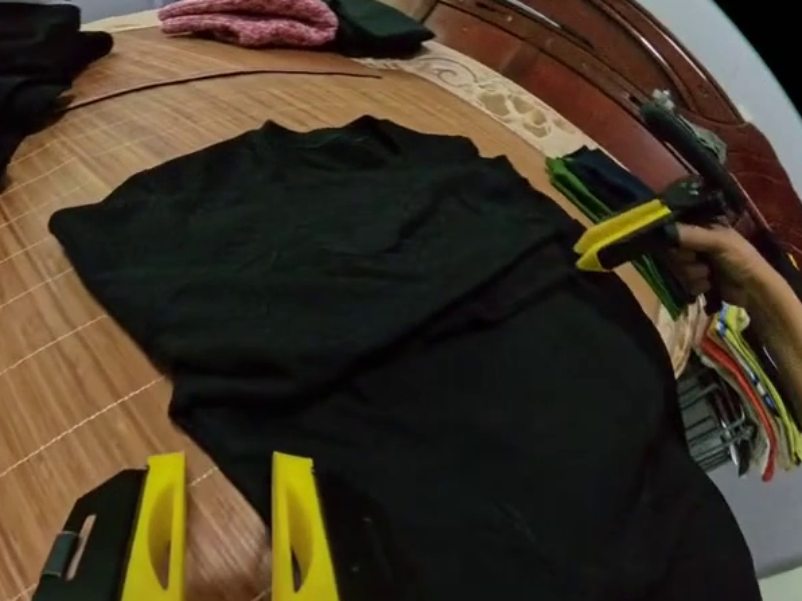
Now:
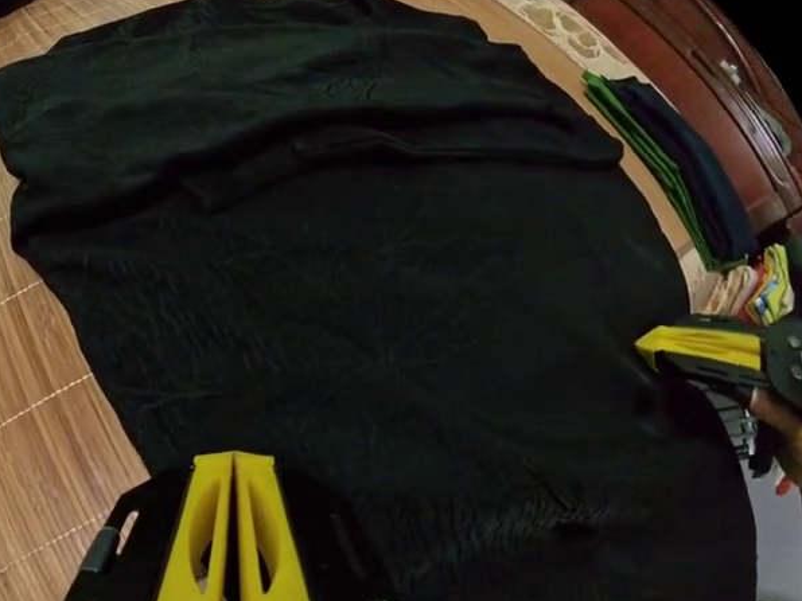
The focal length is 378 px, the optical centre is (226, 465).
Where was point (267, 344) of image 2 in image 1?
[441, 525]
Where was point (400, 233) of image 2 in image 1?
[501, 401]
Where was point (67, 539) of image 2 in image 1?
out of view
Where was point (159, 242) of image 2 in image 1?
[334, 435]
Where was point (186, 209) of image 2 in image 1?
[347, 398]
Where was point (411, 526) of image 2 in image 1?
out of view
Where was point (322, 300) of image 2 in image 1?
[468, 477]
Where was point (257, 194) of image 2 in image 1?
[399, 379]
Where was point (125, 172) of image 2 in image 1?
[289, 360]
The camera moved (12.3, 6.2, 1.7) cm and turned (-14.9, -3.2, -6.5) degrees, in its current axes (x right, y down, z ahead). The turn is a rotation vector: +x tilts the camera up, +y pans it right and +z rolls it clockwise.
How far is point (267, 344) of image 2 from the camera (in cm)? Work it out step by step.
In image 1: (441, 525)
Lens distortion: too large to triangulate
Estimated depth ≈ 19.3 cm
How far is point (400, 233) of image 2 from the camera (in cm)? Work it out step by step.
In image 1: (501, 401)
Lens distortion: too large to triangulate
Estimated depth ≈ 19.6 cm
